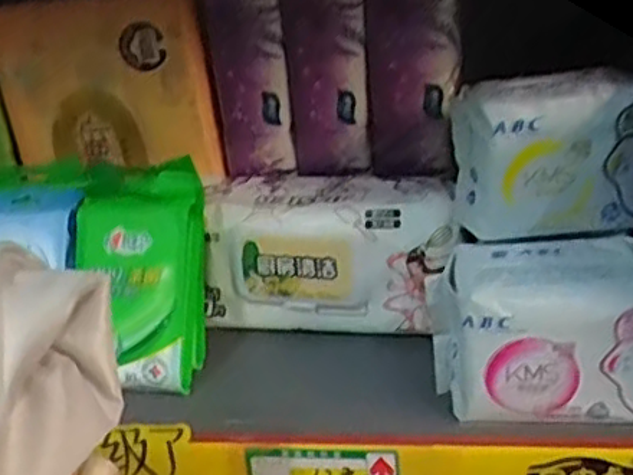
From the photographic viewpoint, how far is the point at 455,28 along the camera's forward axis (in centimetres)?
55.9

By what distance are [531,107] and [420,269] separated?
0.134 meters

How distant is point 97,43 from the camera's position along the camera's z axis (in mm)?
591

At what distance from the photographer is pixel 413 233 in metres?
0.541

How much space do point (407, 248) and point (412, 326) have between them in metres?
0.058

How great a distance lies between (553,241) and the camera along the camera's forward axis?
19.26 inches

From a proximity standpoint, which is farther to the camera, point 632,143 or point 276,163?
point 276,163

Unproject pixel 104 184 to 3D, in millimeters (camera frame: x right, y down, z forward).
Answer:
(-146, -36, 567)

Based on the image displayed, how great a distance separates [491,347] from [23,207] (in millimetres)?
335

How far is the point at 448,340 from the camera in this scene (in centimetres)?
49.4

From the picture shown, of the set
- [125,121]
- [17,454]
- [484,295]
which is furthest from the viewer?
[125,121]

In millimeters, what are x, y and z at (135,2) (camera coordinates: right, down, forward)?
(-126, -164, 574)

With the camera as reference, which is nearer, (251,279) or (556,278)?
(556,278)

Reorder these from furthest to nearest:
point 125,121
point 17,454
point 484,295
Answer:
point 125,121
point 484,295
point 17,454

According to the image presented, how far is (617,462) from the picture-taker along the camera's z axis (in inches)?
17.70

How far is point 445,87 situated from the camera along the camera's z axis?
575 mm

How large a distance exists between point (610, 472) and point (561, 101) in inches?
7.97

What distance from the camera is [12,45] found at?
1.994 feet

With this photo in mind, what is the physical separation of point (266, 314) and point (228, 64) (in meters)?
0.181

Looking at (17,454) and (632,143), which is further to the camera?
(632,143)

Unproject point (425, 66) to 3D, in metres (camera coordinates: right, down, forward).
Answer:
(0.073, -0.115, 0.566)

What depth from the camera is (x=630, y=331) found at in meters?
0.442

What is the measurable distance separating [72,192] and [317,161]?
0.178 metres
